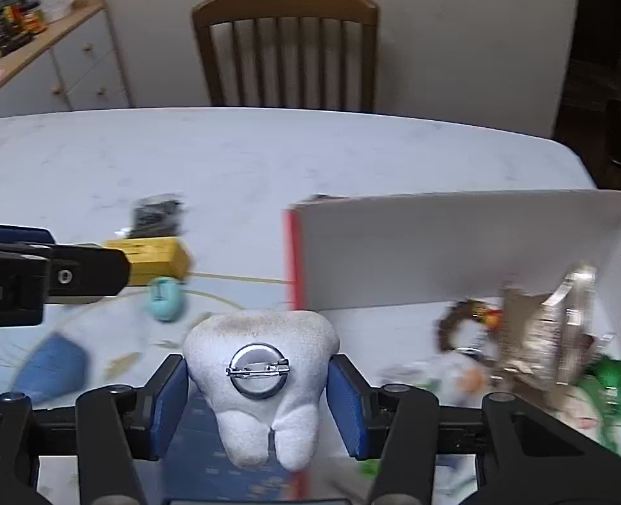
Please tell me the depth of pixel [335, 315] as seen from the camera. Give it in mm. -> around 381 mm
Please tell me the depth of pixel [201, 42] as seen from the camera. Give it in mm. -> around 1066 mm
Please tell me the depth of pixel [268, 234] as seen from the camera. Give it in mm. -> around 453 mm
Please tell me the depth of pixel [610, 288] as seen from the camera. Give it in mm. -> around 359 mm
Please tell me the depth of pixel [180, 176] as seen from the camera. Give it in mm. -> around 526 mm
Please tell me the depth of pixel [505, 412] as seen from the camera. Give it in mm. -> around 86 mm
